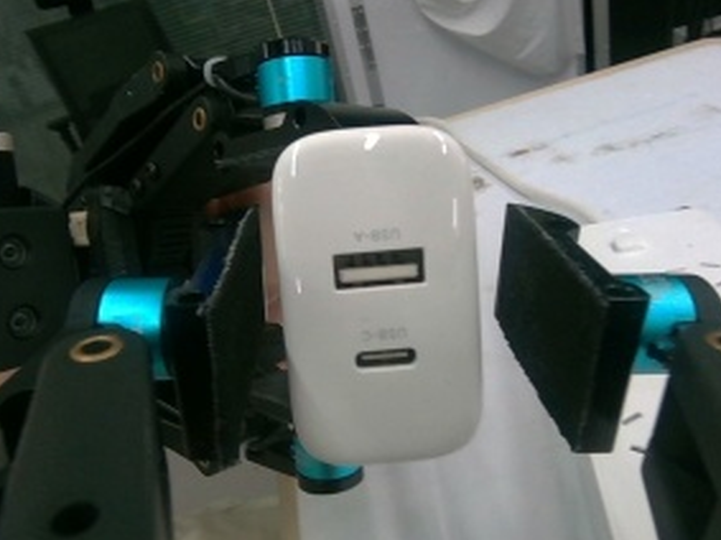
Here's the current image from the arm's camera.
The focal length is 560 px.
Question: How much farther into the scene does point <294, 536> lie than the charger seen at <378, 306>? I need it in cm.
Answer: Approx. 12.5 centimeters

Question: How much distance lies between point <294, 536> and the charger seen at <378, 306>, point to point? I need it in cm.
Answer: Approx. 16.1 centimeters

Question: If you measured from the camera, would point <299, 16> or point <515, 419> be closer?
Answer: Point <515, 419>

